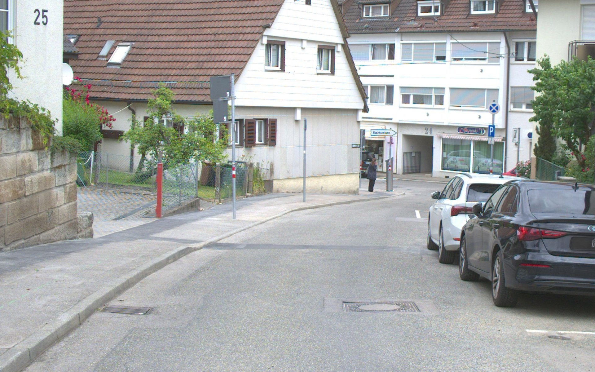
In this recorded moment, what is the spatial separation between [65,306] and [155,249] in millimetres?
6573

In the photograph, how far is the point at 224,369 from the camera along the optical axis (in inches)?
321

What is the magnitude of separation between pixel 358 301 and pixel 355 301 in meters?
0.04

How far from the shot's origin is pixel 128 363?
8.25 meters

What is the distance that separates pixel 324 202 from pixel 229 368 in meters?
29.1

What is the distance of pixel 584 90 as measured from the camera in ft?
104

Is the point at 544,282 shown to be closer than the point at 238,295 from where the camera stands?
Yes

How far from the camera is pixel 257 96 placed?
40.4 m

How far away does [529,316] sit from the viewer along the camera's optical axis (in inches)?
444

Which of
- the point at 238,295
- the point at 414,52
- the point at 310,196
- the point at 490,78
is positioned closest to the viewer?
the point at 238,295

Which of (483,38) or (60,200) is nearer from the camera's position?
(60,200)

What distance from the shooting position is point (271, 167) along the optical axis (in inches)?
1632

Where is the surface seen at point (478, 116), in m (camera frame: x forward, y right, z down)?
(64.61, 11.12, -3.99)

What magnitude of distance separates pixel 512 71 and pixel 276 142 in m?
25.3

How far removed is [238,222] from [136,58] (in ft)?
64.3

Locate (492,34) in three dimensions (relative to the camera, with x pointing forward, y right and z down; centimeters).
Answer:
(6361, 1179, -877)

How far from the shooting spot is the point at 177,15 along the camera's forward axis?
44.1 m

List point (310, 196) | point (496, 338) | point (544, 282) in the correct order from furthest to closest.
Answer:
point (310, 196), point (544, 282), point (496, 338)

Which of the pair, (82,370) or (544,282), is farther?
(544,282)

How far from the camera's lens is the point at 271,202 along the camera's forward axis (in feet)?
115

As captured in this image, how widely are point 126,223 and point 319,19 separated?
67.9 feet

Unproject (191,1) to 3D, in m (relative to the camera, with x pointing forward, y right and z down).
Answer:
(44.19, -4.34, -7.46)

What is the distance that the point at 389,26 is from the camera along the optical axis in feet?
227
